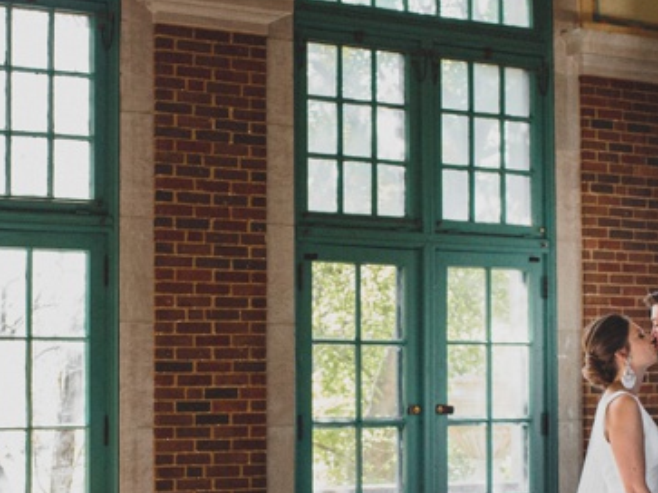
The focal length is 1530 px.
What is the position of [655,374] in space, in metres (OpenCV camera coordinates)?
(2.04, 0.80, 9.59)

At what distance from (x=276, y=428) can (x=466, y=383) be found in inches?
52.6

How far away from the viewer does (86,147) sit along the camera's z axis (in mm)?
7852

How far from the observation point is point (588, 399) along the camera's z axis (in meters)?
9.33

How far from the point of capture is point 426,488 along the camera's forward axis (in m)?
8.64

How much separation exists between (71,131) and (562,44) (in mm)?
3211

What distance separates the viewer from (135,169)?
7847 mm

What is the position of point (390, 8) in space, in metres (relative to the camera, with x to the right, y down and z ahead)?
(0.35, -1.36, 8.86)

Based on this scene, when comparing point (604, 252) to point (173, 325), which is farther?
point (604, 252)

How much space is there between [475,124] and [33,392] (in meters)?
3.14

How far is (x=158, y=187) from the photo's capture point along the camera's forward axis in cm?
789

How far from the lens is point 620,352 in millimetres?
5210

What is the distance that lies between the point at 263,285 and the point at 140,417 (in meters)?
1.00

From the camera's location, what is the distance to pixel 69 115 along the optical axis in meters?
7.83

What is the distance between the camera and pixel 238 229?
812 cm

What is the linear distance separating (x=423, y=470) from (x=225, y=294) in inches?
62.8

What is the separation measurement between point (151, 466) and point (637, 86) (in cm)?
401

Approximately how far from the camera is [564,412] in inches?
360

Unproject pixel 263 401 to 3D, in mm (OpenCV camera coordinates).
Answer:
(-346, 823, 8110)
